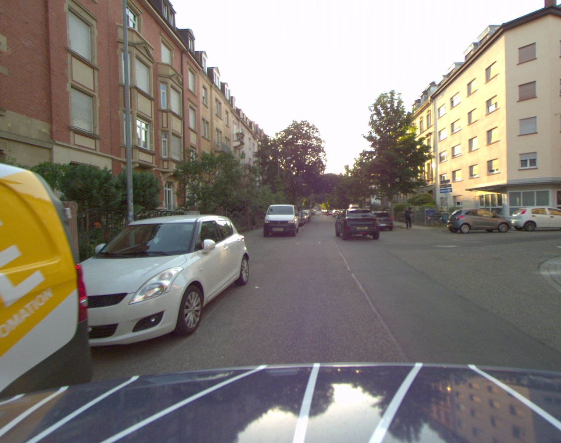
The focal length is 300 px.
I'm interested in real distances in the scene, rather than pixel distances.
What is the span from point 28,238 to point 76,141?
52.2 feet

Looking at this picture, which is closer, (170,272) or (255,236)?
(170,272)

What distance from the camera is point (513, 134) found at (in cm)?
2220

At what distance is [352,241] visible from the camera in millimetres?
14396

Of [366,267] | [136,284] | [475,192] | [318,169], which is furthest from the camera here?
[318,169]

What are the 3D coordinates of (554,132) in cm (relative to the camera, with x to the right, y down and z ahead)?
(2079, -670, 2021)

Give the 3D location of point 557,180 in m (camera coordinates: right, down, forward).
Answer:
(21.18, -3.10, 20.39)

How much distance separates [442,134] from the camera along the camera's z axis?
35.5 metres

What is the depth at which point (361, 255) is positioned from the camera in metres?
10.3

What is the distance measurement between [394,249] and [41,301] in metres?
11.0

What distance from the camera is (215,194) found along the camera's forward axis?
18.6 m

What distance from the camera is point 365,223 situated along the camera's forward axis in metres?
13.2

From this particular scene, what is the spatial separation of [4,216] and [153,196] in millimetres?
8366

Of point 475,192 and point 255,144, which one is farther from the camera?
point 255,144

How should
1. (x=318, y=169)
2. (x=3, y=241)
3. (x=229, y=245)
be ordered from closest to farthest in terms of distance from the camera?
(x=3, y=241) < (x=229, y=245) < (x=318, y=169)

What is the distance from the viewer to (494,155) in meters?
24.4

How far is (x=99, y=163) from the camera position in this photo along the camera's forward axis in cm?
1660

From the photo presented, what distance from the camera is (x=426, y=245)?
12.2m

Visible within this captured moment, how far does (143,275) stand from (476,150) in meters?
32.5

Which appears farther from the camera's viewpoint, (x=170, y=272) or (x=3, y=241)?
(x=170, y=272)

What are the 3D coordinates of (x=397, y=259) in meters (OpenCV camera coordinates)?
(3.72, 1.20, 9.10)

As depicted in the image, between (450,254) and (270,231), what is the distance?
33.3 ft

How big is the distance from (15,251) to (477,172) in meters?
33.7
